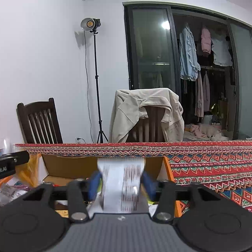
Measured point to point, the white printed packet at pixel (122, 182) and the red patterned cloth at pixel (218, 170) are 349 mm apart.
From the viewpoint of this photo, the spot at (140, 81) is 1932 mm away.
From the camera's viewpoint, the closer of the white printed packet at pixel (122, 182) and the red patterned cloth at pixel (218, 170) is the white printed packet.
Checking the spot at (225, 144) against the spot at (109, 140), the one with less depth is the spot at (225, 144).
